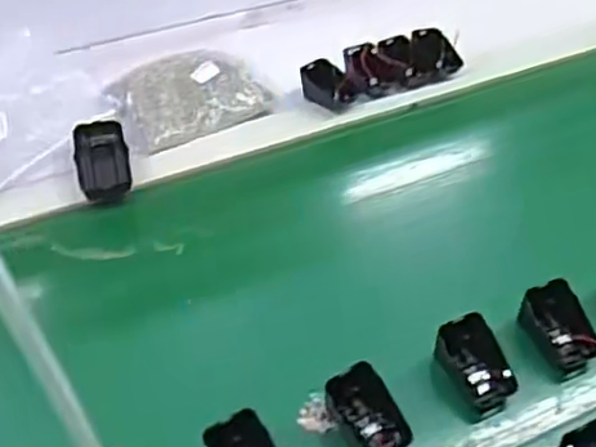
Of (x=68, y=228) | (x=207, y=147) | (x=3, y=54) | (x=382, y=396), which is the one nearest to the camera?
(x=382, y=396)

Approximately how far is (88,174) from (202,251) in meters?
0.142

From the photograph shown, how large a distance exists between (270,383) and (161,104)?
0.323m

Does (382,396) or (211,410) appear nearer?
(382,396)

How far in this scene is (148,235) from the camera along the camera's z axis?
2.334ft

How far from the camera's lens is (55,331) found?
2.244 feet

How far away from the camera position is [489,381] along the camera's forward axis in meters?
0.590

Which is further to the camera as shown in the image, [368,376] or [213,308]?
[213,308]

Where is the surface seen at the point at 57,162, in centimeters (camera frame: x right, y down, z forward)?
(-24.6, -6.2, 75.0)

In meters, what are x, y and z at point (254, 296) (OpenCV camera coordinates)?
(-0.043, 0.072, 0.724)

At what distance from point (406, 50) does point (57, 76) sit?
428 mm

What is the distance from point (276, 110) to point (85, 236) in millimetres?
259

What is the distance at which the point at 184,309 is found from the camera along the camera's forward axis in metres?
0.714

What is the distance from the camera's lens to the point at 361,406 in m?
0.566

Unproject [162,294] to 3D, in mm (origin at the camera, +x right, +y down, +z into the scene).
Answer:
(-130, 68, 710)

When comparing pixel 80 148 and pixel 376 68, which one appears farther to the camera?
pixel 376 68

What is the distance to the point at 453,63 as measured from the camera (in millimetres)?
882

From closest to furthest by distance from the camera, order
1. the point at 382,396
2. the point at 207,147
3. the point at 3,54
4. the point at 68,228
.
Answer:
the point at 382,396 → the point at 68,228 → the point at 207,147 → the point at 3,54

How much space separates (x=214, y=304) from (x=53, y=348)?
0.509 feet

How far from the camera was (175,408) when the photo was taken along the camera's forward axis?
0.705 meters

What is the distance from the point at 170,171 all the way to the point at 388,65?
29.9cm

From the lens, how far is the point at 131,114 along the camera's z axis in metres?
0.801

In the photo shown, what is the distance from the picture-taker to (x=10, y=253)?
67.6 cm
